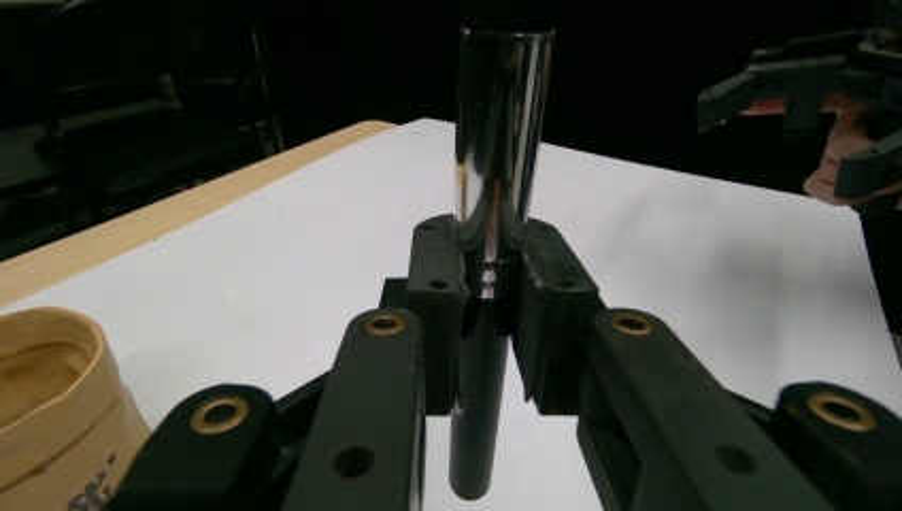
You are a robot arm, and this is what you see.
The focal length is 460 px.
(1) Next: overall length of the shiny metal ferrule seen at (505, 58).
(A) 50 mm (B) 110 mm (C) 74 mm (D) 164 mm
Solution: A
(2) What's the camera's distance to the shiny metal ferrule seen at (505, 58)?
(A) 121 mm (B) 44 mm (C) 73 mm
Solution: C
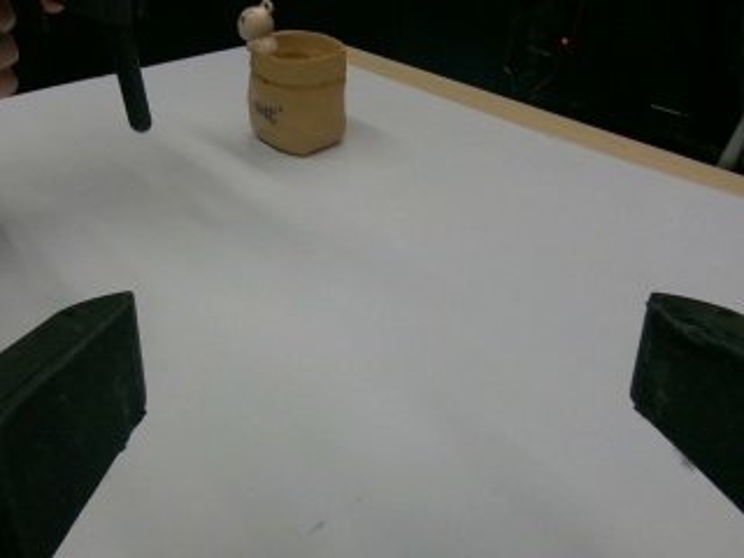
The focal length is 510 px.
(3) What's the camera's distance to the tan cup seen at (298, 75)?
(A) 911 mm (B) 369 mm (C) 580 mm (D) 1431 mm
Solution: B
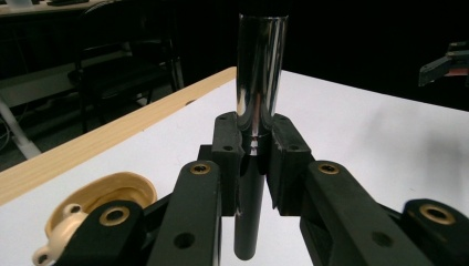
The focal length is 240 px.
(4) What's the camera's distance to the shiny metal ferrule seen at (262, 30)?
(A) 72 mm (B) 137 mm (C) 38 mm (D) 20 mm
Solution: A
